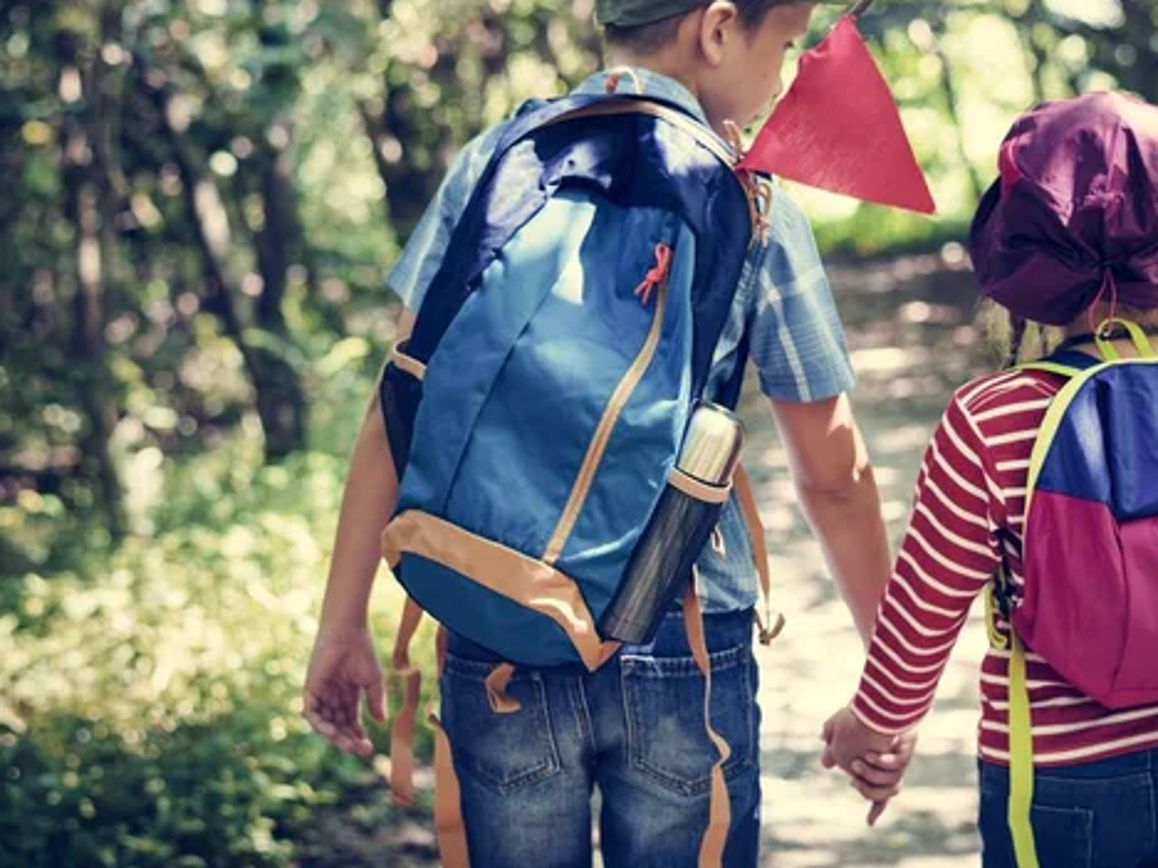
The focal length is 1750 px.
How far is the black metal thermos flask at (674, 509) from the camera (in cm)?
219.5
